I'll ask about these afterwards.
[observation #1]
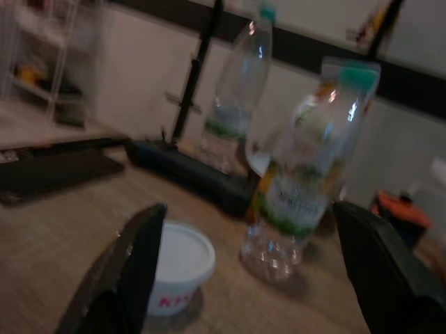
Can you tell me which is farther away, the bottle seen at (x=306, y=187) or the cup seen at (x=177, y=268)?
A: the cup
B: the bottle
B

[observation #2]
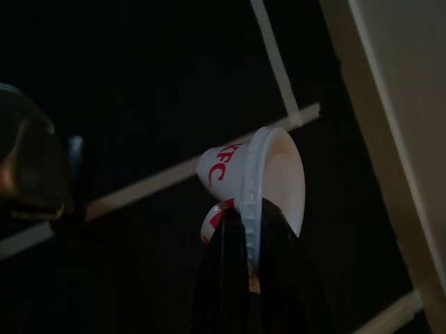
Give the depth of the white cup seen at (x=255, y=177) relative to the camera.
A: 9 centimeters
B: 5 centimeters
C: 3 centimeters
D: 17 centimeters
A

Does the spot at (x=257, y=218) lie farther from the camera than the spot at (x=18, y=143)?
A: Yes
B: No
B

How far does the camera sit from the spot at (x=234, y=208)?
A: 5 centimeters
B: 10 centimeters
B

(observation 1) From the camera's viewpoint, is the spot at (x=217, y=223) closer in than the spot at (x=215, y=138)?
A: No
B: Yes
B

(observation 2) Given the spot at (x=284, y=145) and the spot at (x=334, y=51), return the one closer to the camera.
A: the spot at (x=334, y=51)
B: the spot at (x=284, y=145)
B

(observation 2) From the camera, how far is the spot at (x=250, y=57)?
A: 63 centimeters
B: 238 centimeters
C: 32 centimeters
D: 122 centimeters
A

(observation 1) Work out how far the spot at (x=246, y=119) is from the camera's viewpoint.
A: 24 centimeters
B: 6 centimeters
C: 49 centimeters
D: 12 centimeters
C

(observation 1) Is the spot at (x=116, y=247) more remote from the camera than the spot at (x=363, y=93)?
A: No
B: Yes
A

